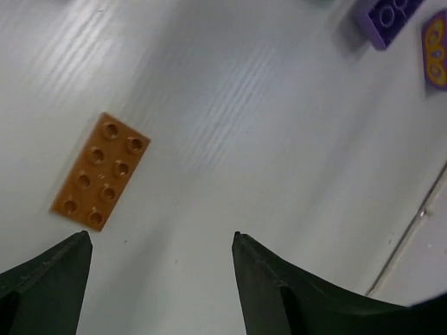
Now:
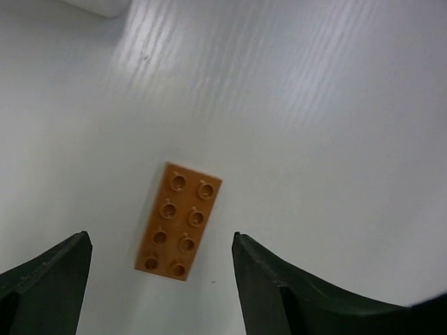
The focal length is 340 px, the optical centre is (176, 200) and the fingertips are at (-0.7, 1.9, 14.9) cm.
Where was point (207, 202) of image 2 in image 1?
[135, 157]
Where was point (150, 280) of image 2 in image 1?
[64, 225]
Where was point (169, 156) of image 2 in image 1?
[105, 108]
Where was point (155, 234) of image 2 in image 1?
[80, 176]
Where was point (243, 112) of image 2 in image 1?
[180, 85]
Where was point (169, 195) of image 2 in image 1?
[100, 142]
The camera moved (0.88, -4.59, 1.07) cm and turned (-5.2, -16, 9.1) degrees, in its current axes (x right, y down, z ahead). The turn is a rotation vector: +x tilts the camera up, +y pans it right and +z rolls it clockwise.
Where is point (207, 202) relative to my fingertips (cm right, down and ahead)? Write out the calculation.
In image 1: (135, 157)
Lens distortion: small
With the camera's turn undone = (135, 157) rotated by (5.2, 16, -9.1) degrees = (221, 125)
Disparity in y = 125 - 202 = -77 px
Pixels from centre = 125 - 200 = -75 px
Depth = (focal length * move down - pixels from centre * move ahead) / disparity = (340 * (-4.59) - (-75) * 1.07) / (-77) = (-1560.6 - (-80.25)) / (-77) = -1480.35 / (-77) = 19.2 cm
Right of the camera = (x - centre x) * depth / focal length = (207 - 176) * 19.2 / 340 = 1.8 cm
Down from the camera = (y - centre y) * depth / focal length = (202 - 200) * 19.2 / 340 = 0.1 cm
From the fingertips = (right, down, depth) - fingertips = (1.8, 0.1, 19.2) - (-0.7, 1.9, 14.9) = (2.5, -1.8, 4.3) cm
Would closing now pinch that exact spot? no
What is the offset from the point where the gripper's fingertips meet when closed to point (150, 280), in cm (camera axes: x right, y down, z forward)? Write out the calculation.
In image 1: (64, 225)
Lens distortion: small
With the camera's turn undone = (64, 225) rotated by (5.2, 16, -9.1) degrees = (165, 203)
Disparity in y = 203 - 280 = -77 px
Pixels from centre = 203 - 200 = 3 px
Depth = (focal length * move down - pixels from centre * move ahead) / disparity = (340 * (-4.59) - 3 * 1.07) / (-77) = (-1560.6 - 3.21) / (-77) = -1563.81 / (-77) = 20.3 cm
Right of the camera = (x - centre x) * depth / focal length = (150 - 176) * 20.3 / 340 = -1.6 cm
Down from the camera = (y - centre y) * depth / focal length = (280 - 200) * 20.3 / 340 = 4.8 cm
From the fingertips = (right, down, depth) - fingertips = (-1.6, 4.8, 20.3) - (-0.7, 1.9, 14.9) = (-0.9, 2.9, 5.4) cm
Would closing now pinch that exact spot? no
